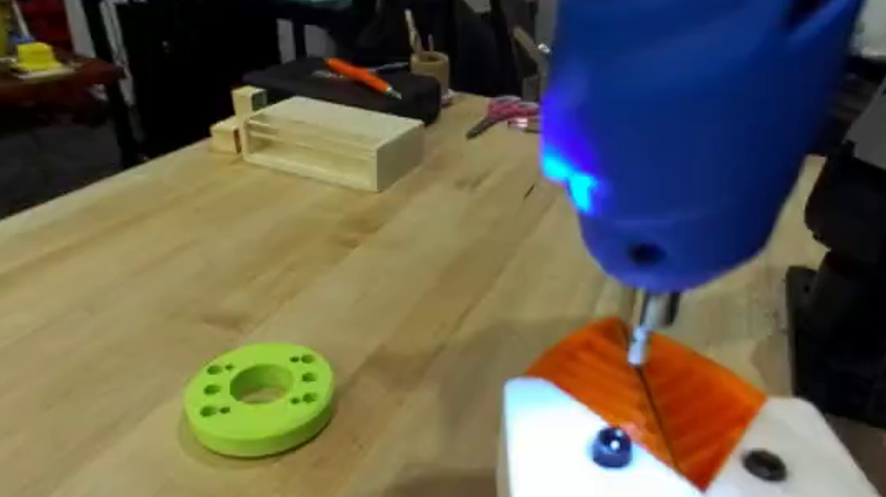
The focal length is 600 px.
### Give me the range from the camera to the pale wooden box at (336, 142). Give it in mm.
672

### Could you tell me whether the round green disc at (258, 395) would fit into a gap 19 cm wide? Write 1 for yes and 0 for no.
1

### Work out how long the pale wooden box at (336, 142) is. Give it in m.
0.213

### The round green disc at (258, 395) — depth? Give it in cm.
38.8

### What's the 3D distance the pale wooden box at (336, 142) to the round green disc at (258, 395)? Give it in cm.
36.9

